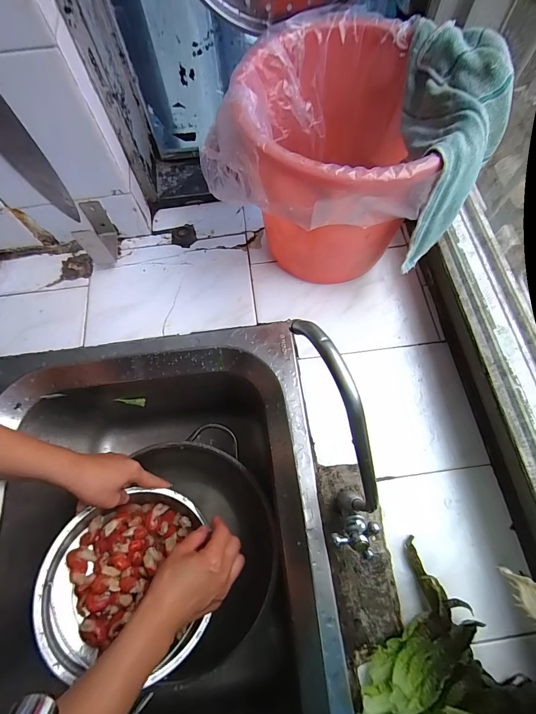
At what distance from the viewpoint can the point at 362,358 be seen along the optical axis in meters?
0.41

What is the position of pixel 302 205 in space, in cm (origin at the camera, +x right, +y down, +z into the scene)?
(3.0, -13.5, 29.6)

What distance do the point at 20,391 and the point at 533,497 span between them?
22.15 inches

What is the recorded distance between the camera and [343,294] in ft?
1.47

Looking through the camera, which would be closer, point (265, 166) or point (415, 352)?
point (265, 166)

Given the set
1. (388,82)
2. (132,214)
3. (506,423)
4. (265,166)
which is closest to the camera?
(265,166)

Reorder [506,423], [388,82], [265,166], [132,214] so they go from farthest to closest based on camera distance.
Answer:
[132,214] > [388,82] > [506,423] > [265,166]

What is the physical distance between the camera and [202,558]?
0.37m

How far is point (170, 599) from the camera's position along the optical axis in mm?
345

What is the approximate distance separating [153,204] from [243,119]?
26.1 cm

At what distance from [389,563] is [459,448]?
14.6cm

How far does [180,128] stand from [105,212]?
0.17m

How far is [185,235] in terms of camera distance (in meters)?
0.49

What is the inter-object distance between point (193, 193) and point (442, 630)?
595 mm

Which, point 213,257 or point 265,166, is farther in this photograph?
point 213,257

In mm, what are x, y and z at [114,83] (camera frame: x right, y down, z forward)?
(-171, -304, 370)

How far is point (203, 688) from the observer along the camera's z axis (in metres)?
0.45

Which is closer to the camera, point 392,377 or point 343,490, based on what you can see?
point 343,490

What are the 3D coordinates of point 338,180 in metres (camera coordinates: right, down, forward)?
(0.057, -0.141, 0.265)

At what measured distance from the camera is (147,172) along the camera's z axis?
46.0 cm

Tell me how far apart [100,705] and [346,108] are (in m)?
0.62

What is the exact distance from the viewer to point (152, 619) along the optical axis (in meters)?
0.33

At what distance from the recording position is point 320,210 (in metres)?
0.29
